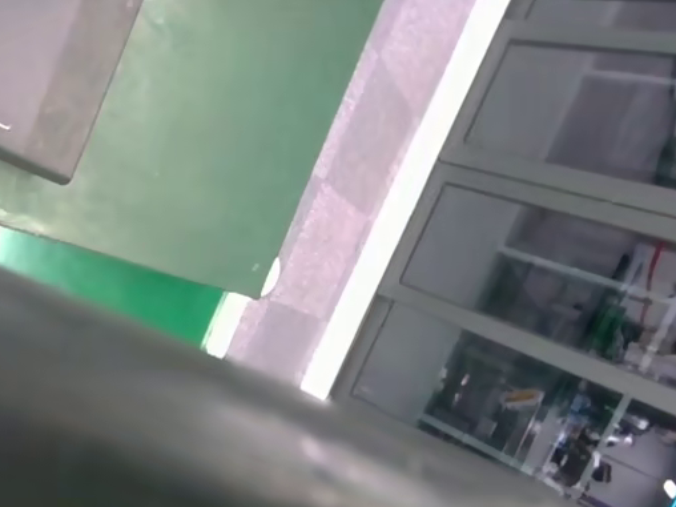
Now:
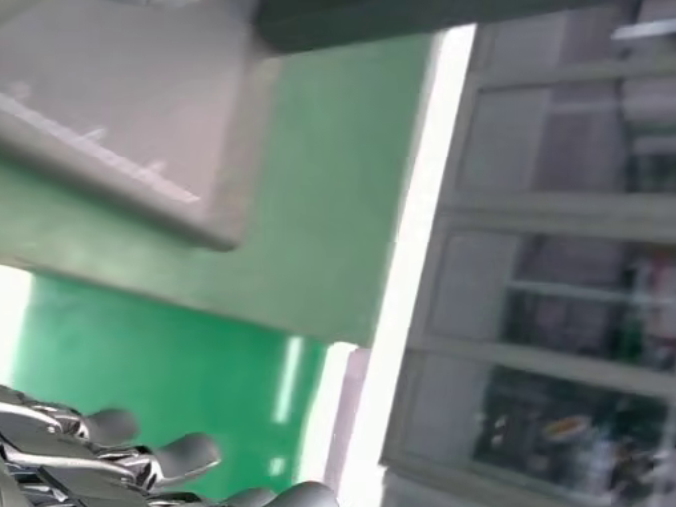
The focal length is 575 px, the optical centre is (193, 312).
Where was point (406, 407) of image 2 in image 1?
[373, 354]
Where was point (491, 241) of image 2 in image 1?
[496, 203]
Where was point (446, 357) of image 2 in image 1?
[423, 312]
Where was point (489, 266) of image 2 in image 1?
[487, 229]
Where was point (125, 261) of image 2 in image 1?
out of view
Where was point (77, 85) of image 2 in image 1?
out of view
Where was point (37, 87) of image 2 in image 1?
out of view
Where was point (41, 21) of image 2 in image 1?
out of view
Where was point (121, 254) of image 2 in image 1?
out of view
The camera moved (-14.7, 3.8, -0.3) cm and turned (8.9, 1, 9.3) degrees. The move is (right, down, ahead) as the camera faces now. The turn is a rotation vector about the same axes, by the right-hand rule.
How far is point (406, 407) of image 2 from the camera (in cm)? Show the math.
Same point in image 1: (373, 354)
Lens distortion: small
Corrected for the turn = (373, 354) rotated by (-8.9, -1, -9.3) degrees = (377, 415)
Shift in x = 377 − 406 = -29 px
Pixels from centre = 377 − 193 = 184 px
Depth = (focal length × move right − pixels from centre × move ahead) ÷ shift = (575 × (-14.7) − 184 × (-0.3)) ÷ (-29) = (-8452.5 − (-55.2)) ÷ (-29) = -8397.3 ÷ (-29) = 289.6 cm
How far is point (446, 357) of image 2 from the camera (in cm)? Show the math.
Same point in image 1: (423, 312)
Lens distortion: small
Corrected for the turn = (423, 312) rotated by (-8.9, -1, -9.3) degrees = (417, 365)
Shift in x = 417 − 446 = -29 px
Pixels from centre = 417 − 193 = 224 px
Depth = (focal length × move right − pixels from centre × move ahead) ÷ shift = (575 × (-14.7) − 224 × (-0.3)) ÷ (-29) = (-8452.5 − (-67.2)) ÷ (-29) = -8385.3 ÷ (-29) = 289.1 cm
